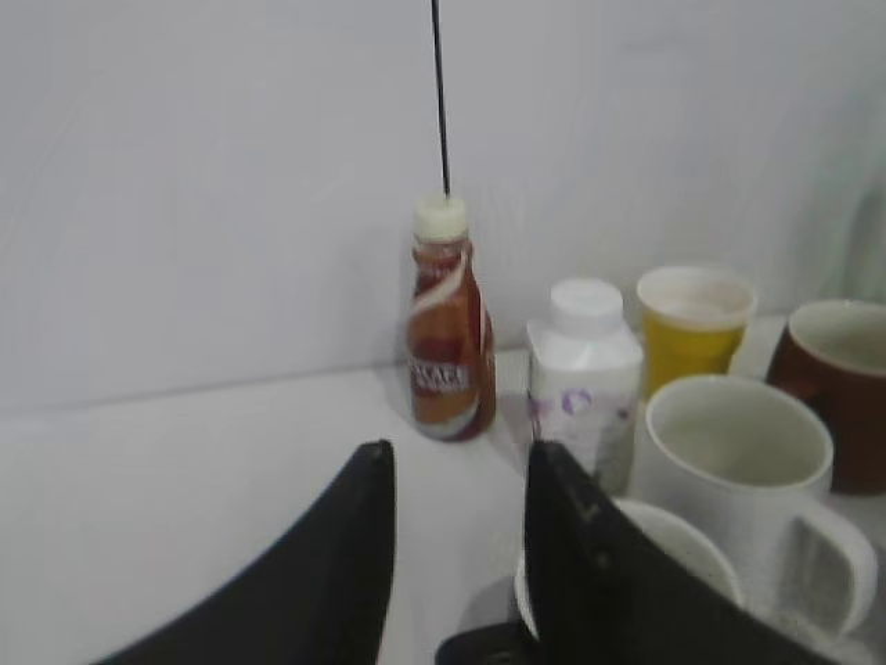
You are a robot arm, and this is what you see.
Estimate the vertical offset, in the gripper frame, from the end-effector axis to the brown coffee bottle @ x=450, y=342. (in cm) Go 9.5 centimetres down.
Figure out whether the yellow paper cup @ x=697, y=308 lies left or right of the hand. Should be right.
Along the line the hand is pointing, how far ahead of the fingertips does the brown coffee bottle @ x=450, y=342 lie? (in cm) Around 27.7 centimetres to go.
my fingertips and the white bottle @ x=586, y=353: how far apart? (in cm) Estimated at 25.1 centimetres.
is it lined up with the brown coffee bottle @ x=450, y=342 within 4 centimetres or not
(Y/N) N
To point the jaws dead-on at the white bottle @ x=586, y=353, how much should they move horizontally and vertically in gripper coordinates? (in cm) The alignment correction needed for the white bottle @ x=586, y=353 in gripper coordinates is 7.2 centimetres right and 7.9 centimetres down.
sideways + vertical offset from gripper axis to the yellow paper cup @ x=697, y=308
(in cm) Move the gripper 16.2 centimetres right and 8.8 centimetres down.
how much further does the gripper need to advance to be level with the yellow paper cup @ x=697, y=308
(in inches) Looks like 12.5 inches.
